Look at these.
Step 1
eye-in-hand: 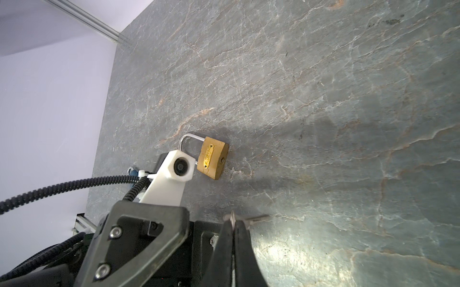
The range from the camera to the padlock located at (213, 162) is 0.255 meters.
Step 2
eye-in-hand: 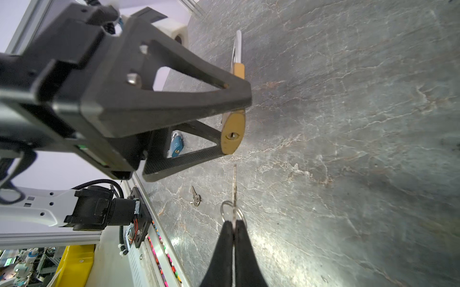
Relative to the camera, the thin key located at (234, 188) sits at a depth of 0.218 meters.
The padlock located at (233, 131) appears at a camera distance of 0.118 meters.
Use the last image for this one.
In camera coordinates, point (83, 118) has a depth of 0.064 meters.
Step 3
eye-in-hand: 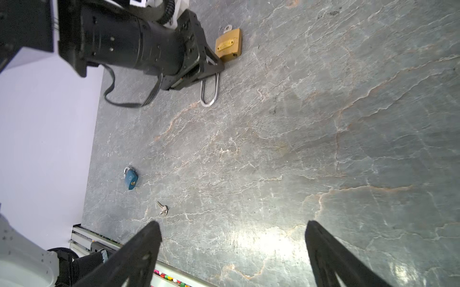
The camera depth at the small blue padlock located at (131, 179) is 0.411 meters.
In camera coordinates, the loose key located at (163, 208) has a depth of 0.345 meters.
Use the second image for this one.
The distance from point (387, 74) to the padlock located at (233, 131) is 0.147 meters.
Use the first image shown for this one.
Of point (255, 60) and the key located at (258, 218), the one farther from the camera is point (255, 60).
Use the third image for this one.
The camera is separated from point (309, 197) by 0.199 meters.
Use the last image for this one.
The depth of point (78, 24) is 0.138 meters.
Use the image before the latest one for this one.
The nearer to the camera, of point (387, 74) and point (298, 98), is point (387, 74).
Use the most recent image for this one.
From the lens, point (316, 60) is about 0.219 meters away.
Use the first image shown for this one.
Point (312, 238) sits 0.177 meters from the camera.
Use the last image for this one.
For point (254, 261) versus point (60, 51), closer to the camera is point (60, 51).
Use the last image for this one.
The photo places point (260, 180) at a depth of 0.236 meters.
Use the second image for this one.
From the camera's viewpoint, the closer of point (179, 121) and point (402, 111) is point (179, 121).
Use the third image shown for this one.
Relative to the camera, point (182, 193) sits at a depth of 0.320 meters.
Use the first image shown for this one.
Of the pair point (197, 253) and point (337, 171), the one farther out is point (337, 171).
